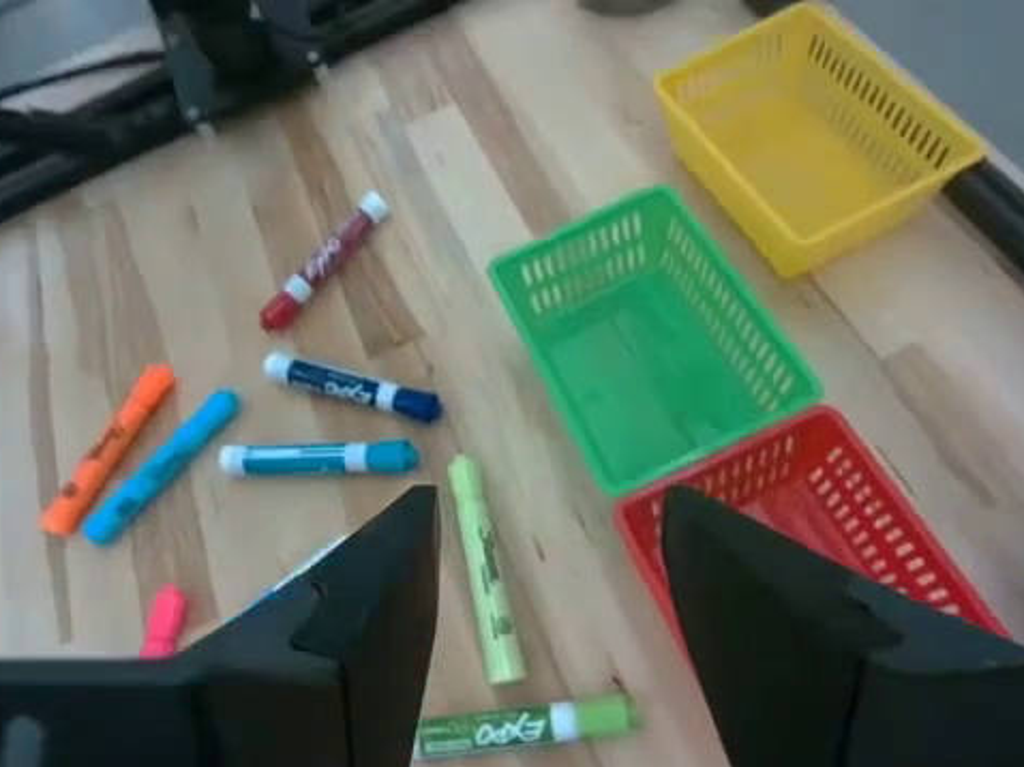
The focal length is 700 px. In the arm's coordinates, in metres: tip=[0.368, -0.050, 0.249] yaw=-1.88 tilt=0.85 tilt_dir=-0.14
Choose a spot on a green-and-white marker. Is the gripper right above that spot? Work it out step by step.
Green-and-white marker: at (564, 720)
Spot straight below the gripper: (608, 670)
Error right in the picture ≈ -0.021 m
Error up in the picture ≈ -0.023 m
Picture right, in the arm's axes = (cos(yaw), sin(yaw)) = (cos(-1.88), sin(-1.88)) = (-0.304, -0.953)
Picture up, in the arm's axes = (-sin(yaw), cos(yaw)) = (0.953, -0.304)
Move = error right * picture right + error up * picture up = -0.021 * (-0.304, -0.953) + (-0.023) * (0.953, -0.304) = (-0.016, 0.027) m
Goal = tip + move = (0.368, -0.050) + (-0.016, 0.027) = (0.352, -0.023) m
Length of the move = sqrt((-0.016)^2 + 0.027^2) = 0.031 m
Lined up (within 0.02 m)? 0.031 >= 0.02, so no
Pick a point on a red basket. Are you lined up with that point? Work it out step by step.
Red basket: at (797, 474)
Spot straight below the gripper: (608, 670)
Error right in the picture ≈ 0.103 m
Error up in the picture ≈ 0.089 m
Picture right, in the arm's axes = (cos(yaw), sin(yaw)) = (cos(-1.88), sin(-1.88)) = (-0.304, -0.953)
Picture up, in the arm's axes = (-sin(yaw), cos(yaw)) = (0.953, -0.304)
Move = error right * picture right + error up * picture up = 0.103 * (-0.304, -0.953) + 0.089 * (0.953, -0.304) = (0.054, -0.125) m
Goal = tip + move = (0.368, -0.050) + (0.054, -0.125) = (0.422, -0.175) m
Length of the move = sqrt(0.054^2 + (-0.125)^2) = 0.136 m
Lined up (within 0.02 m)? 0.136 >= 0.02, so no
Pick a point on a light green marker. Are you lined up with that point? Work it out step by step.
Light green marker: at (504, 654)
Spot straight below the gripper: (608, 670)
Error right in the picture ≈ -0.049 m
Error up in the picture ≈ 0.008 m
Picture right, in the arm's axes = (cos(yaw), sin(yaw)) = (cos(-1.88), sin(-1.88)) = (-0.304, -0.953)
Picture up, in the arm's axes = (-sin(yaw), cos(yaw)) = (0.953, -0.304)
Move = error right * picture right + error up * picture up = -0.049 * (-0.304, -0.953) + 0.008 * (0.953, -0.304) = (0.023, 0.044) m
Goal = tip + move = (0.368, -0.050) + (0.023, 0.044) = (0.391, -0.006) m
Length of the move = sqrt(0.023^2 + 0.044^2) = 0.050 m
Lined up (within 0.02 m)? 0.050 >= 0.02, so no
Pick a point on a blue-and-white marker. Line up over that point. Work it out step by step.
Blue-and-white marker: at (360, 457)
Spot straight below the gripper: (608, 670)
Error right in the picture ≈ -0.131 m
Error up in the picture ≈ 0.117 m
Picture right, in the arm's axes = (cos(yaw), sin(yaw)) = (cos(-1.88), sin(-1.88)) = (-0.304, -0.953)
Picture up, in the arm's axes = (-sin(yaw), cos(yaw)) = (0.953, -0.304)
Move = error right * picture right + error up * picture up = -0.131 * (-0.304, -0.953) + 0.117 * (0.953, -0.304) = (0.151, 0.089) m
Goal = tip + move = (0.368, -0.050) + (0.151, 0.089) = (0.519, 0.039) m
Length of the move = sqrt(0.151^2 + 0.089^2) = 0.175 m
Lined up to begin with (within 0.02 m)? 0.175 >= 0.02, so no
